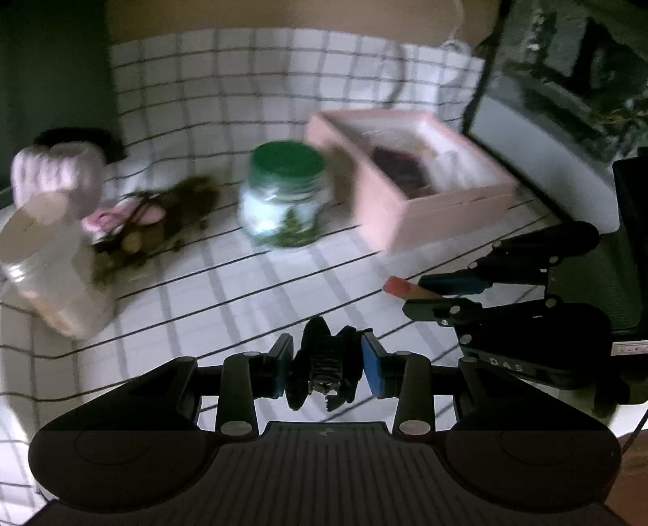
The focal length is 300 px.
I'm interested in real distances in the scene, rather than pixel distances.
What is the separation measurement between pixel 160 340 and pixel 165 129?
0.750 feet

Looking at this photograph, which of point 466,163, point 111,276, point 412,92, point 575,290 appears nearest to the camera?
point 575,290

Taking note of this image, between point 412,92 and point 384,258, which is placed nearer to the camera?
point 384,258

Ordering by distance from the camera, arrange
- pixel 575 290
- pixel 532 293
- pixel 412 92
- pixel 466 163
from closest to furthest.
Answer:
pixel 575 290 < pixel 532 293 < pixel 466 163 < pixel 412 92

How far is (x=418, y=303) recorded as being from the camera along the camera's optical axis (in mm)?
196

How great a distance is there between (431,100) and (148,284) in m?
0.507

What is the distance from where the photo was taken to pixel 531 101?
355 millimetres

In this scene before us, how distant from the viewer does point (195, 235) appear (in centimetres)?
27.7

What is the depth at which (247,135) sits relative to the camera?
12.97 inches

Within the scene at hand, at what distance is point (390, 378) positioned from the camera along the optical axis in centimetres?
9.5

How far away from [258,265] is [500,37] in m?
0.514

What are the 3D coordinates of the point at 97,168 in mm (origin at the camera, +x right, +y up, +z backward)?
(-176, 77, -175)

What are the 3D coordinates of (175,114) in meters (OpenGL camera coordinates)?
(-0.169, 0.172, -0.278)

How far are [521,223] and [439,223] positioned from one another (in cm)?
19.6

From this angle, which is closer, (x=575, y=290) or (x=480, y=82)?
(x=575, y=290)

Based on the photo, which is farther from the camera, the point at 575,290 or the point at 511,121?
the point at 511,121

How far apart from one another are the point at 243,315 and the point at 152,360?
0.082 meters

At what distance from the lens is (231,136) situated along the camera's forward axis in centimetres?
31.7

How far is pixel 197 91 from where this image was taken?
292mm

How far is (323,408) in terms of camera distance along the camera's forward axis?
0.192 meters

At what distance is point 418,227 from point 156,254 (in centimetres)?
24.9

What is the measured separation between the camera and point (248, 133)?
329 millimetres

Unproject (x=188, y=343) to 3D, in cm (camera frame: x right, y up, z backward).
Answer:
(-10.4, -5.7, -20.7)
